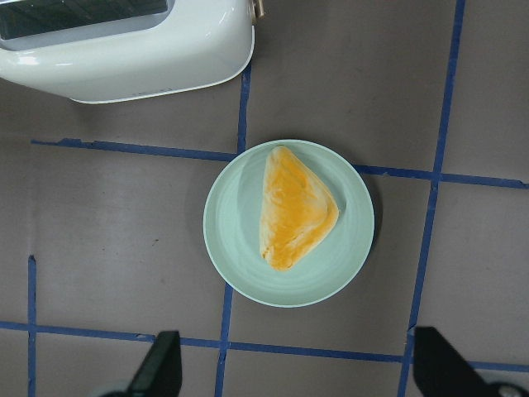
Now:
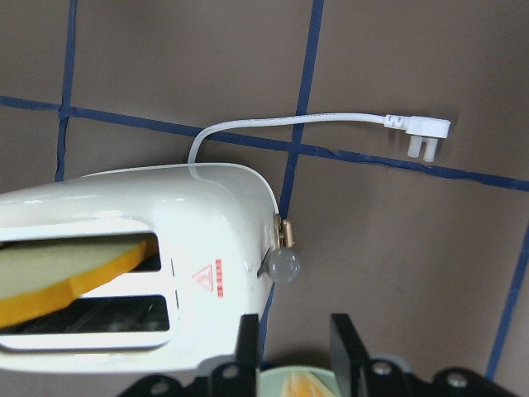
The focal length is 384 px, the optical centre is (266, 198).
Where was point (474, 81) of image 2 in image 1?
out of view
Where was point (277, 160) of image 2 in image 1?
out of view
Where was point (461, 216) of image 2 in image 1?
out of view
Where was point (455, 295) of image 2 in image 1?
[405, 69]
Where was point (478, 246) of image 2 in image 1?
[420, 22]
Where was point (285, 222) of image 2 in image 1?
out of view
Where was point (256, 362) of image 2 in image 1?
on the gripper
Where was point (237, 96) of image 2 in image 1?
out of view
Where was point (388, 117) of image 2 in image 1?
out of view
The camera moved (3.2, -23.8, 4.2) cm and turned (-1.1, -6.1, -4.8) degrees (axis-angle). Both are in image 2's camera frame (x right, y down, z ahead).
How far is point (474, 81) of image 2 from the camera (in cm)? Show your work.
Match in image 1: out of view, so can't triangulate
Depth ≈ 34.8 cm
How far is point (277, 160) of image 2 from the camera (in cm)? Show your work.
Match in image 1: out of view, so can't triangulate
Depth ≈ 38.1 cm
